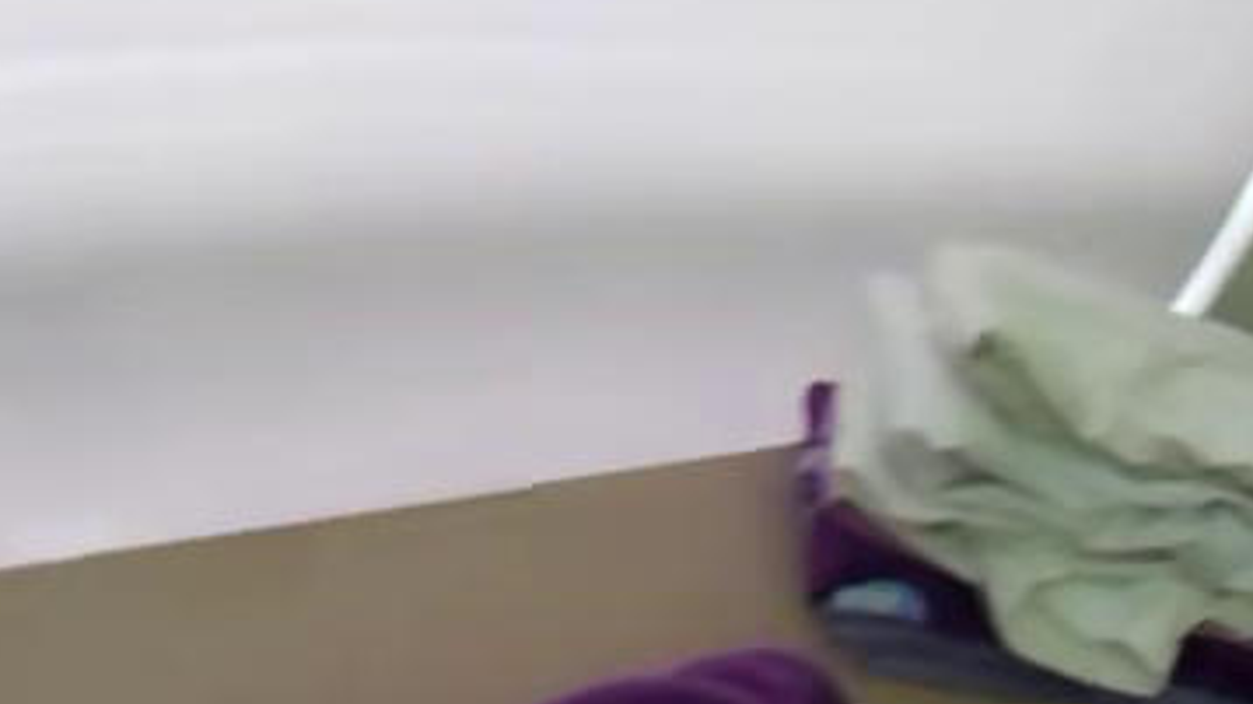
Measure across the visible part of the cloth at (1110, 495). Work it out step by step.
Real span ≈ 21.6 cm
Edge pixels: (1050, 666), (1175, 312)
Apparent span = √((1175 − 1050)² + (666 − 312)²) = 375 px
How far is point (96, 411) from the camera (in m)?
0.570
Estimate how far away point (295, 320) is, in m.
0.608
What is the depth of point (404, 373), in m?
0.678
